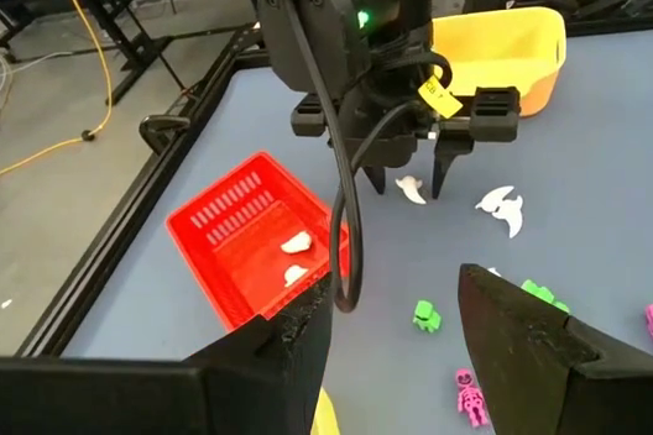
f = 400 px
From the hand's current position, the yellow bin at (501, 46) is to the right.
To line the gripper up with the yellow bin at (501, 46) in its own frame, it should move 6.1 in right and 3.3 in up.
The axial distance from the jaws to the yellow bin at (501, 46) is 15.2 in.
